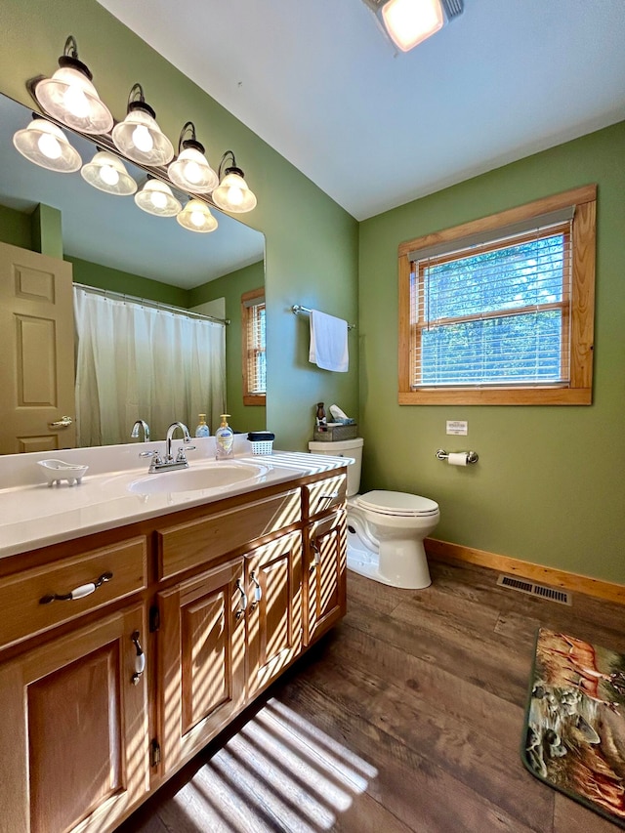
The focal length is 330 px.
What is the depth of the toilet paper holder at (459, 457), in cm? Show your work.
Edges: (435, 456), (478, 458)
True size ≈ 28.1 cm
Apparent size = sqrt((478 - 435)^2 + (458 - 456)^2) = 43 px
Depth = focal length * true size / apparent size = 330 * 28.1 / 43 = 215.7 cm
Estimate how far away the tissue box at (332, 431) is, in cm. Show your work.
Edges: (313, 433), (357, 430)
True size ≈ 29.2 cm
Apparent size = sqrt((357 - 313)^2 + (433 - 430)^2) = 44 px
Depth = focal length * true size / apparent size = 330 * 29.2 / 44 = 219.0 cm
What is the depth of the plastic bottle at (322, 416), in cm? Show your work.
Edges: (322, 402), (323, 431)
True size ≈ 19.5 cm
Apparent size = sqrt((323 - 322)^2 + (431 - 402)^2) = 29 px
Depth = focal length * true size / apparent size = 330 * 19.5 / 29 = 221.9 cm
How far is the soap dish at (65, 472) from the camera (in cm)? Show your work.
Edges: (39, 467), (88, 467)
True size ≈ 15.1 cm
Apparent size = 88 - 39 = 49 px
Depth = focal length * true size / apparent size = 330 * 15.1 / 49 = 101.7 cm
